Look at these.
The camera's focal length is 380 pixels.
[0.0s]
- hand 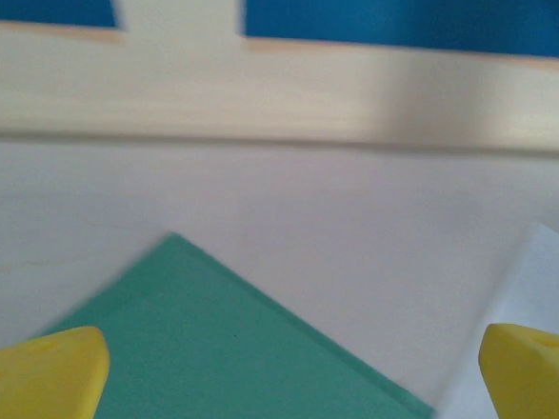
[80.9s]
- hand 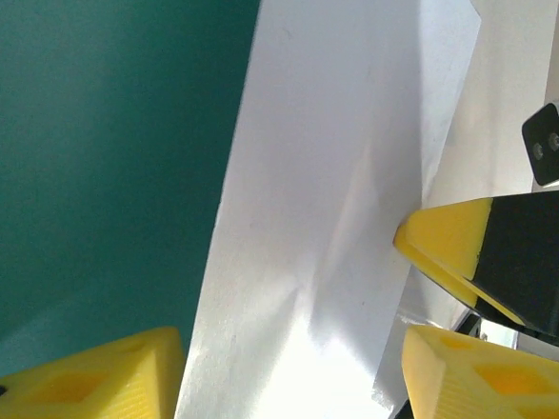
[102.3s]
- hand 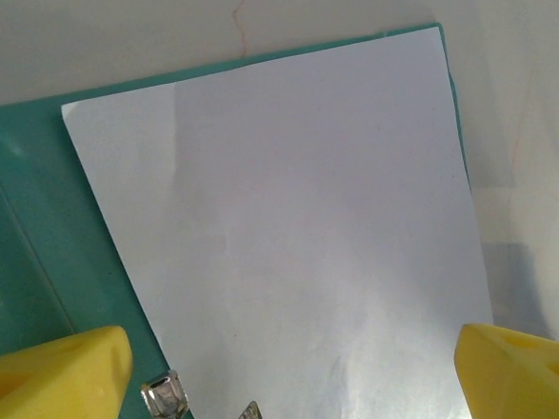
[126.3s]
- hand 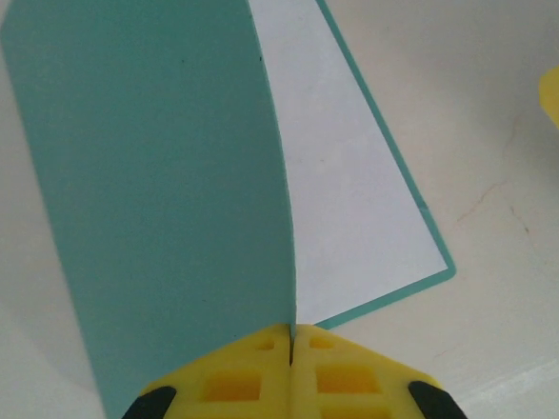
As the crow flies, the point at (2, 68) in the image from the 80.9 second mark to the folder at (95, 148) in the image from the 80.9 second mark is 2.6cm.
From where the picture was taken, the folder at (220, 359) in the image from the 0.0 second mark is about 29.9cm away.
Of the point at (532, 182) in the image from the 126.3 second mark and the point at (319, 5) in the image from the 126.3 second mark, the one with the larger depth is the point at (319, 5) in the image from the 126.3 second mark.
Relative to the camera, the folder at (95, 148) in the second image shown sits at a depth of 10.2cm.
